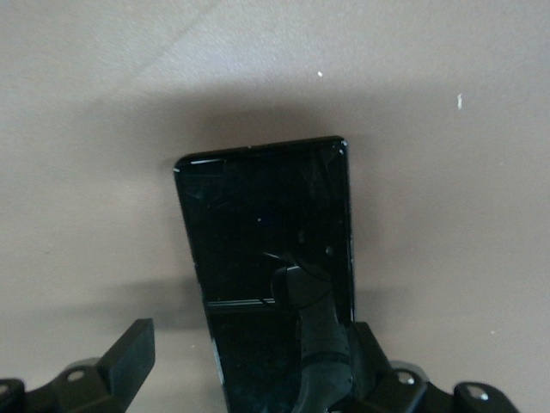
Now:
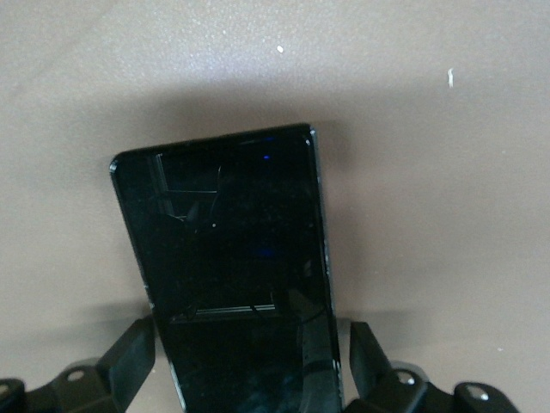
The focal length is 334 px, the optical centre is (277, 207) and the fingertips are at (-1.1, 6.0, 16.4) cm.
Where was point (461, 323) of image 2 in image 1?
[446, 301]
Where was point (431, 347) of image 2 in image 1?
[416, 322]
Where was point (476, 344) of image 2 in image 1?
[459, 321]
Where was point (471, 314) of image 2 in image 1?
[457, 294]
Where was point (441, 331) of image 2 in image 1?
[426, 308]
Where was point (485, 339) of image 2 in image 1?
[468, 317]
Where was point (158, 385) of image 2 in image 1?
[197, 354]
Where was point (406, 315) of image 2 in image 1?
[395, 292]
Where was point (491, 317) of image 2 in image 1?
[475, 297]
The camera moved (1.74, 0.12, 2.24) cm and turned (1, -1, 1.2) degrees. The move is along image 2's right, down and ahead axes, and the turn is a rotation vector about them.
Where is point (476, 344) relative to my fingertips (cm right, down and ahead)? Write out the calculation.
Same point in image 1: (459, 321)
Lens distortion: too large to triangulate
Estimated depth ≈ 15.1 cm
Right of the camera = (x − centre x) × depth ÷ focal length = (476 − 277) × 15.1 ÷ 334 = 9.0 cm
Down from the camera = (y − centre y) × depth ÷ focal length = (344 − 207) × 15.1 ÷ 334 = 6.2 cm
From the fingertips = (right, down, depth) − fingertips = (9.0, 6.2, 15.1) − (-1.1, 6.0, 16.4) = (10.1, 0.2, -1.3) cm
Between the fingers? no
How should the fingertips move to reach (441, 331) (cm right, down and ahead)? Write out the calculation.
Same point in image 1: (426, 308)
Lens distortion: too large to triangulate
Estimated depth ≈ 14.8 cm
Right of the camera ≈ 7.4 cm
Down from the camera ≈ 5.6 cm
From the fingertips = (right, down, depth) − fingertips = (7.4, 5.6, 14.8) − (-1.1, 6.0, 16.4) = (8.5, -0.4, -1.6) cm
Between the fingers? no
